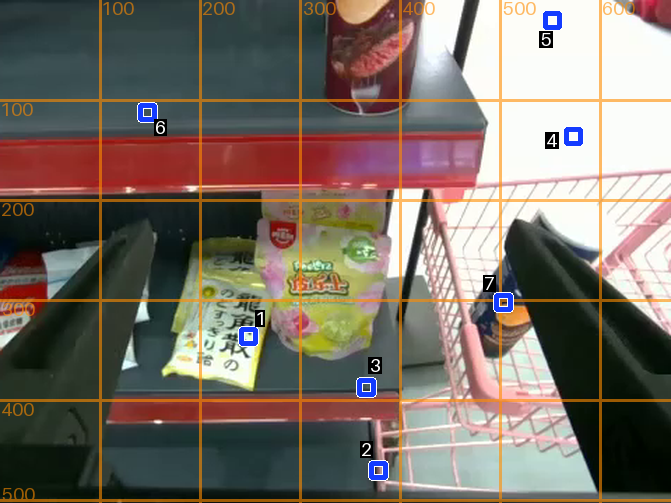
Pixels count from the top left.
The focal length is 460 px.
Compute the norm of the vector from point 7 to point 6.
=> Somewhere around 0.405 m.
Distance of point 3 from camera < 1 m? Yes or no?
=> Yes.
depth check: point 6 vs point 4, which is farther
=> My answer is point 4.
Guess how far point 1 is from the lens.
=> It's 0.663 m away.
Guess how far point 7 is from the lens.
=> It's roughly 0.517 m from the lens.
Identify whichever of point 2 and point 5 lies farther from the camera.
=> Point 5, it's more distant.
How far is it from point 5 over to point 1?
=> My estimate is 3.109 m.
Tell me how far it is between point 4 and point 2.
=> Close to 1.806 m.
